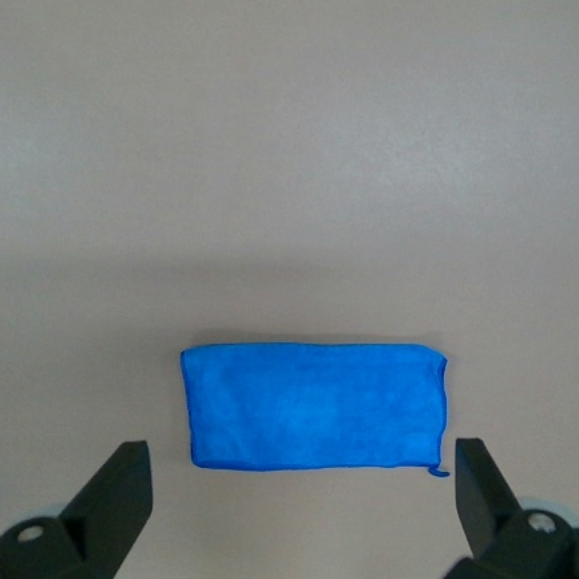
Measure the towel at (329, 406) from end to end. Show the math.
Actual size: about 29.6 cm
Edges: (187, 405), (446, 408)
Size in pixels = sqrt((446 - 187)^2 + (408 - 405)^2) = 259 px
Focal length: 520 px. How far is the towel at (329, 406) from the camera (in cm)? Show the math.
Depth = focal length * actual size / size in pixels = 520 * 29.6 / 259 = 59.4 cm
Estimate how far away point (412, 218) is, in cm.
56.8
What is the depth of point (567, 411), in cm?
59.4
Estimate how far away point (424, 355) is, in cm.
58.2
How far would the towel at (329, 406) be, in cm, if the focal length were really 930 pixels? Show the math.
Depth = focal length * actual size / size in pixels = 930 * 29.6 / 259 = 106.3 cm
